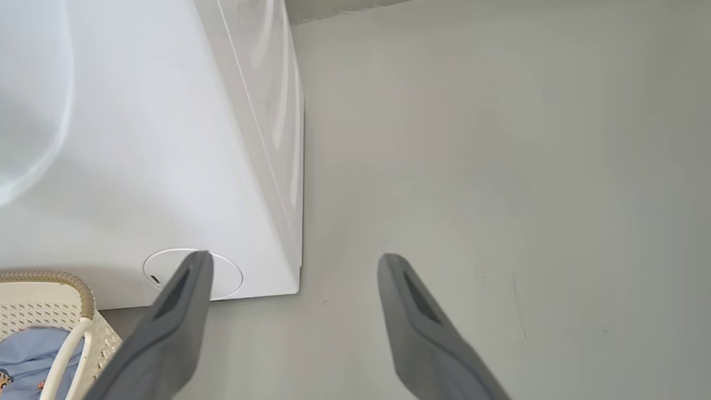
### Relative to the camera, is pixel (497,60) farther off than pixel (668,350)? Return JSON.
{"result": true}

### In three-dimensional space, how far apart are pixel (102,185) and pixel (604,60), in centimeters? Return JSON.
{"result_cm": 74.2}

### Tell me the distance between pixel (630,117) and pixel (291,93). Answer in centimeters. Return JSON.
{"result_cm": 45.4}

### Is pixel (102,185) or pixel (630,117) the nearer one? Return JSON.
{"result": "pixel (102,185)"}

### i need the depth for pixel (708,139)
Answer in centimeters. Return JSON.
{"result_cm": 57.8}

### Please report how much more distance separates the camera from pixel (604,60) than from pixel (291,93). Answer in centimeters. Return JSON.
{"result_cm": 16.3}

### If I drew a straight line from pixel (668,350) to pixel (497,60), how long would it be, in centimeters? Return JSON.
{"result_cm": 50.4}

